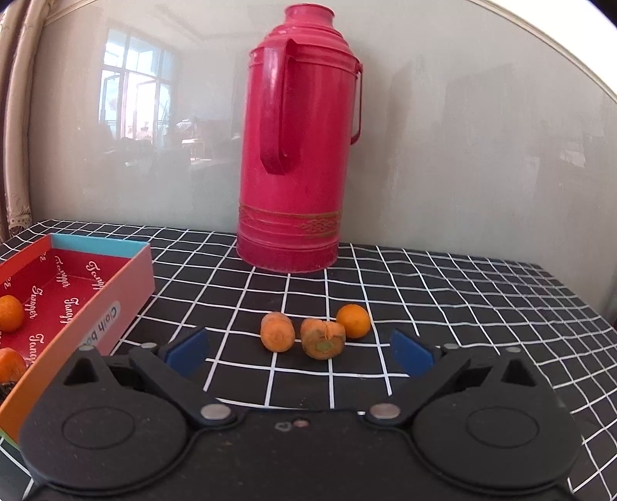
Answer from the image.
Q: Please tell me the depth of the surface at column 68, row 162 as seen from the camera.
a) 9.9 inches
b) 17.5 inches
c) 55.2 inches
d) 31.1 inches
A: b)
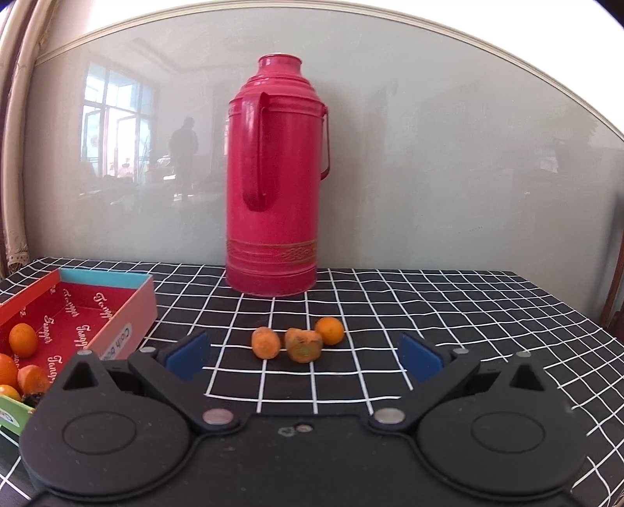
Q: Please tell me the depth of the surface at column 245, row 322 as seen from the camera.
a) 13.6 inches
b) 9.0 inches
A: a)
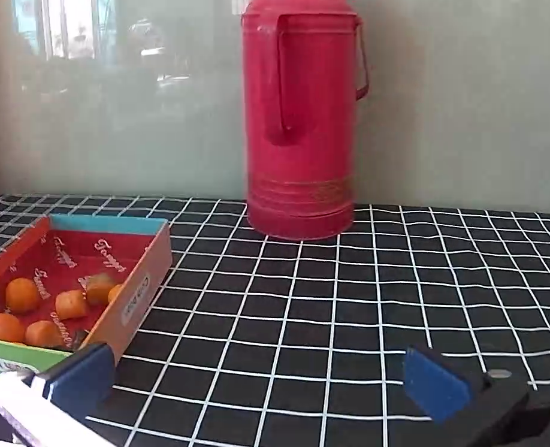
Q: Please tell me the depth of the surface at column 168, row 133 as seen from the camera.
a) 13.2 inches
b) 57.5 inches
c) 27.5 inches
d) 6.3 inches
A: c)
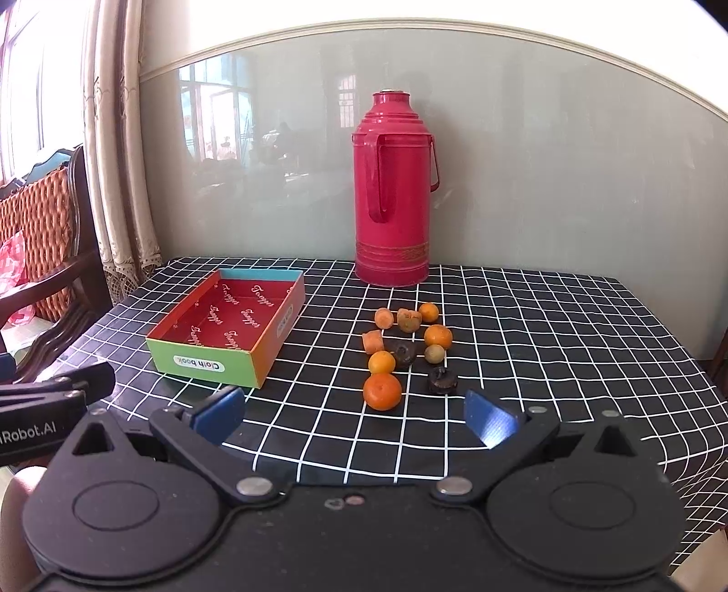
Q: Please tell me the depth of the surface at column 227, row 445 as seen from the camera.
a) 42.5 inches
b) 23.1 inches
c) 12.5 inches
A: c)
